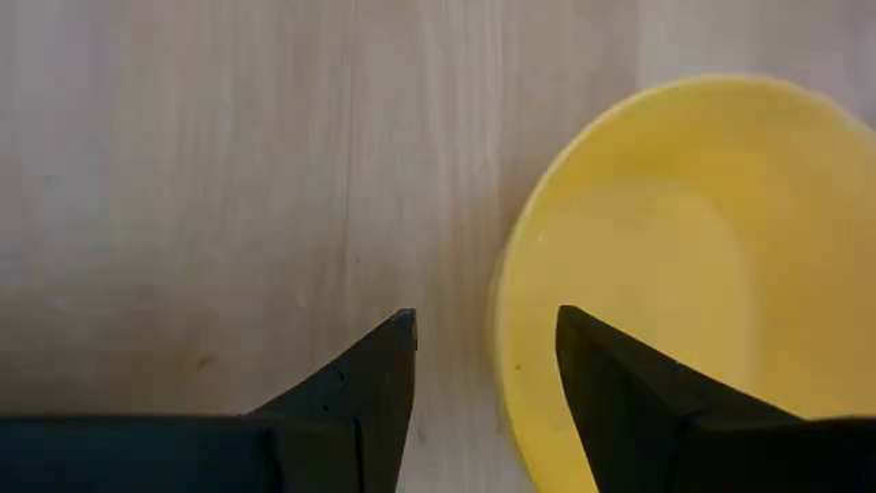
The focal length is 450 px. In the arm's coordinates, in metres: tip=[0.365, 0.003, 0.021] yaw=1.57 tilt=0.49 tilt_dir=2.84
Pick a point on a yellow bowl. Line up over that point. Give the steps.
Yellow bowl: at (685, 260)
Spot straight below the gripper: (462, 317)
Gap right in the picture ≈ 0.075 m
Gap up in the picture ≈ 0.018 m
Picture right, in the arm's axes = (cos(yaw), sin(yaw)) = (cos(1.57), sin(1.57)) = (0.001, 1.000)
Picture up, in the arm's axes = (-sin(yaw), cos(yaw)) = (-1.000, 0.001)
Move = gap right * picture right + gap up * picture up = 0.075 * (0.001, 1.000) + 0.018 * (-1.000, 0.001) = (-0.018, 0.075) m
Target = tip + move = (0.365, 0.003) + (-0.018, 0.075) = (0.347, 0.078) m
Length of the move = sqrt((-0.018)^2 + 0.075^2) = 0.077 m
Lined up before moving (within 0.02 m)? 0.077 >= 0.02, so no
